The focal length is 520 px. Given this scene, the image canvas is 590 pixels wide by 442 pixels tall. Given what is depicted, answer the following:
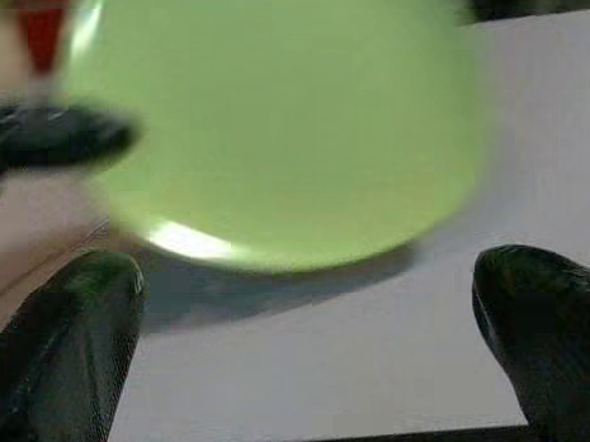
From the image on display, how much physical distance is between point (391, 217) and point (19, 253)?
10.07 inches

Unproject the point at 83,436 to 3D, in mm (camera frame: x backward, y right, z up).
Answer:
(-71, -30, -31)

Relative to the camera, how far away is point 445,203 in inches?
11.74

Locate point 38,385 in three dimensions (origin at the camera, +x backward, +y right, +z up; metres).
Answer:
(-0.060, -0.031, -0.020)

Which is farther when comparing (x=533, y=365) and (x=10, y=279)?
(x=10, y=279)

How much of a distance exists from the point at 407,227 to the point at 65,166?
0.18 m

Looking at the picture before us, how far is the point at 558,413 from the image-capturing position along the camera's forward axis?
7.9 centimetres

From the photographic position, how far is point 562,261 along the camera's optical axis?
8.5 cm

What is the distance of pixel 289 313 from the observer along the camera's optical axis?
0.27 meters

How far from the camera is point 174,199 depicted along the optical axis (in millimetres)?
262

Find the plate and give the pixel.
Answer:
[272,93]

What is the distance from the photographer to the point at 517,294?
0.286 ft

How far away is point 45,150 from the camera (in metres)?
0.22

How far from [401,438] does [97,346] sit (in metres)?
0.16

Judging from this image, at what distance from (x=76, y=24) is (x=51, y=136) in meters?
0.07

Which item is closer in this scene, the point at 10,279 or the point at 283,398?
the point at 283,398

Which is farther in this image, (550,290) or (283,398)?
(283,398)

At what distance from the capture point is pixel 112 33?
0.867 ft
